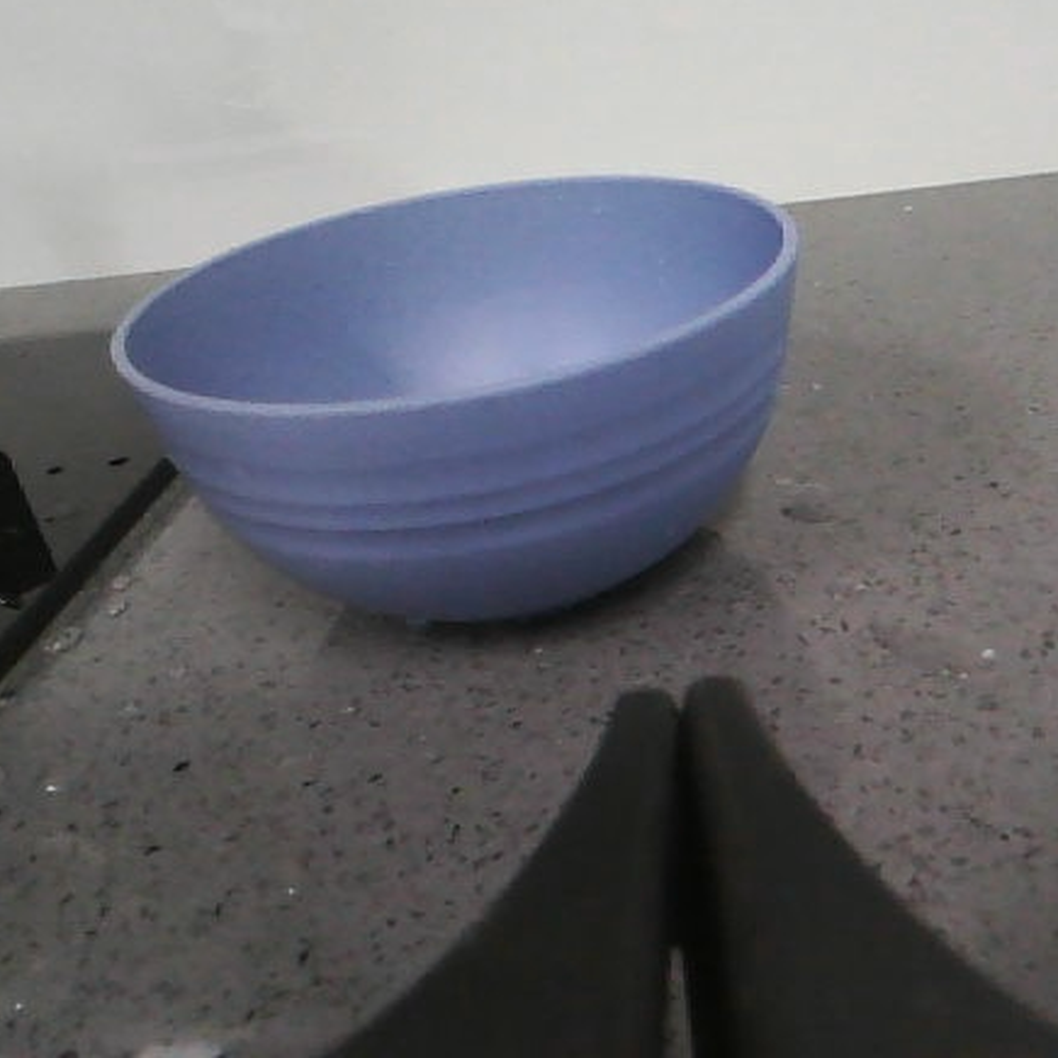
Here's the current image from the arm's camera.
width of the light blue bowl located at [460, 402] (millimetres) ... 120
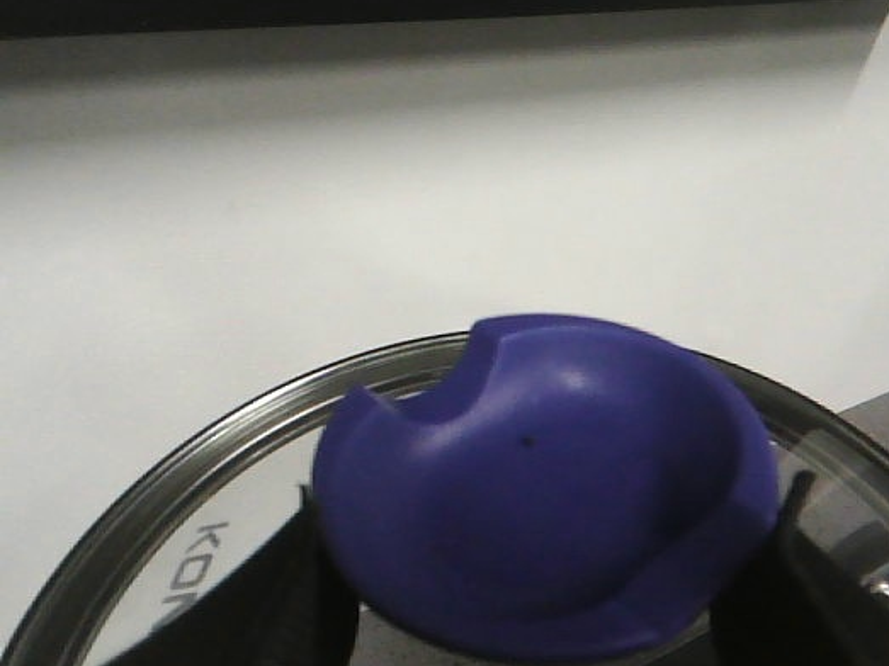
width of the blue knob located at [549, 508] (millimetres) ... 57
